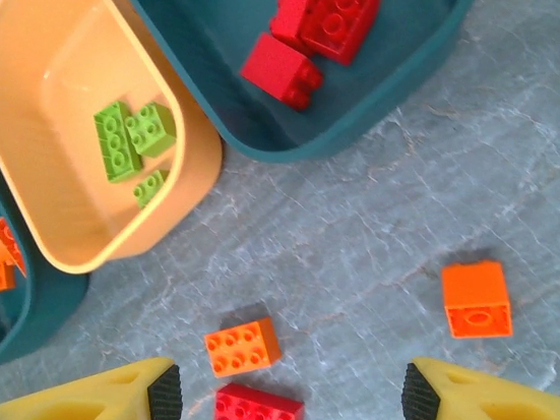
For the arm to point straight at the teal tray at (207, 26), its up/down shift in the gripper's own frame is 7.8 centimetres up.
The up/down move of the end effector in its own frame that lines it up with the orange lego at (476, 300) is 5.5 centimetres down.
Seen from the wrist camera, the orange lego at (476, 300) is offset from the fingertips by 9.9 centimetres to the right.
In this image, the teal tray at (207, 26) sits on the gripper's left.
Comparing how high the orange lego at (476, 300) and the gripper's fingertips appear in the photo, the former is higher.
